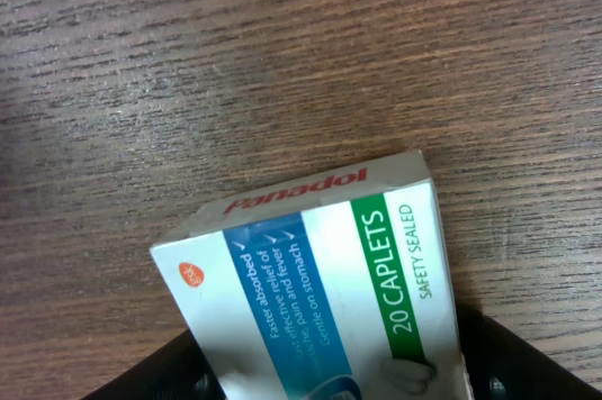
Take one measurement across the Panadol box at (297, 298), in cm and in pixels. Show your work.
Actual size ≈ 5.2 cm
Endpoints: (185, 317), (448, 273)
Size in the image = √((448 − 185)² + (317 − 273)²) = 267 px
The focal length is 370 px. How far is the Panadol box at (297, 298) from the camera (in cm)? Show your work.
Depth = focal length × actual size ÷ size in the image = 370 × 5.2 ÷ 267 = 7.2 cm
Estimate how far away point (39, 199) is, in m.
0.09
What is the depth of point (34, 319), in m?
0.10
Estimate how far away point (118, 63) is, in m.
0.08
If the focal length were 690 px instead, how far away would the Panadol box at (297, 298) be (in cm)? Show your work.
Depth = focal length × actual size ÷ size in the image = 690 × 5.2 ÷ 267 = 13.4 cm
